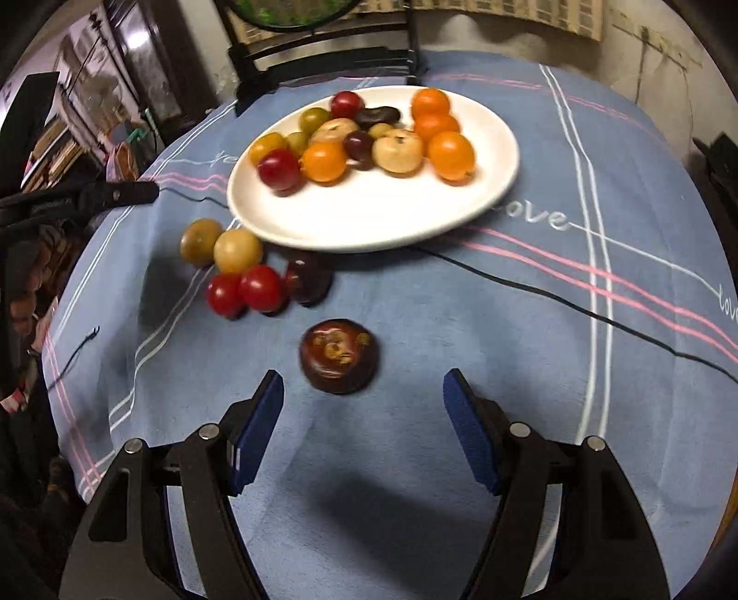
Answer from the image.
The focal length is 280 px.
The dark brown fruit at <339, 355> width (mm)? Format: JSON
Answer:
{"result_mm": 41}
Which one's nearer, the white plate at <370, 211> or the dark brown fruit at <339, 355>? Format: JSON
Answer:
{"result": "dark brown fruit"}
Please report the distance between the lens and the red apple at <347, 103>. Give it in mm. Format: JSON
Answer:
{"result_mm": 246}
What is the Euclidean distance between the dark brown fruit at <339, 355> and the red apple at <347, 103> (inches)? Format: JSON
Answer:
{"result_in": 10.2}
